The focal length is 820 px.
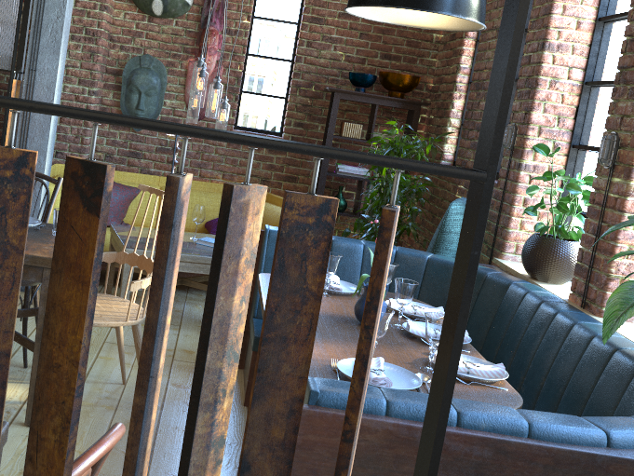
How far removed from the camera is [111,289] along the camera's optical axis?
549 centimetres

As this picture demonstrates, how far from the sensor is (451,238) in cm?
468

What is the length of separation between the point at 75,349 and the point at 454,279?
427 millimetres

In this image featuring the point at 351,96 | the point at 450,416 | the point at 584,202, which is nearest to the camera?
the point at 450,416

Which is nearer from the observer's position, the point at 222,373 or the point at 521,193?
the point at 222,373

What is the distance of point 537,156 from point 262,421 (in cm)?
396

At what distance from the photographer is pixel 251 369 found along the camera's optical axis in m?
4.01

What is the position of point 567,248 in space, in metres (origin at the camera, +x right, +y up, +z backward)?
(1.19, -0.04, -4.10)

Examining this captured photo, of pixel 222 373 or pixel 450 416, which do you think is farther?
pixel 450 416

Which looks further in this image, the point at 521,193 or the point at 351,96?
the point at 351,96

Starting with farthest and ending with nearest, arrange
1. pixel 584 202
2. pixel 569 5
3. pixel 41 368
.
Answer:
pixel 569 5 > pixel 584 202 > pixel 41 368

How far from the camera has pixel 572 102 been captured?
4.60 metres

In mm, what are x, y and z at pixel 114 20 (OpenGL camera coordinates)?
(-1645, 1775, -6477)

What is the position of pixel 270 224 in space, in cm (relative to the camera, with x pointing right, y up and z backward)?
(-36, 11, -630)

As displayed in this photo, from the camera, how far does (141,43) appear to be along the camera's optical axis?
653 centimetres

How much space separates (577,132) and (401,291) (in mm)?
1836

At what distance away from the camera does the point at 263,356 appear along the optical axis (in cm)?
92

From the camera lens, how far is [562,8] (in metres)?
4.52

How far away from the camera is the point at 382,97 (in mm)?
6439

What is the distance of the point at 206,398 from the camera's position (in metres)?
0.91

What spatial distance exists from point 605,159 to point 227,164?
149 inches

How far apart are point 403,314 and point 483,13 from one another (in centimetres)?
130

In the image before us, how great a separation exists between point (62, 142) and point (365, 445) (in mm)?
4939
